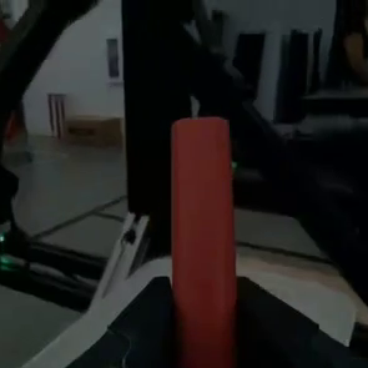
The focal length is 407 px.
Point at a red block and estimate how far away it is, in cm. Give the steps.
Position in the image: (200, 313)
Edge pixels: (171, 284), (236, 282)
Size in pixels = sqrt((236 - 171)**2 + (284 - 282)**2) = 65 px
True size ~ 1.5 cm
Depth = focal length * true size / size in pixels = 407 * 1.5 / 65 = 9.4 cm
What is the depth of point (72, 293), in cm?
38.0
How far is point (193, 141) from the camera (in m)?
0.10
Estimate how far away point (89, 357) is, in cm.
6.5
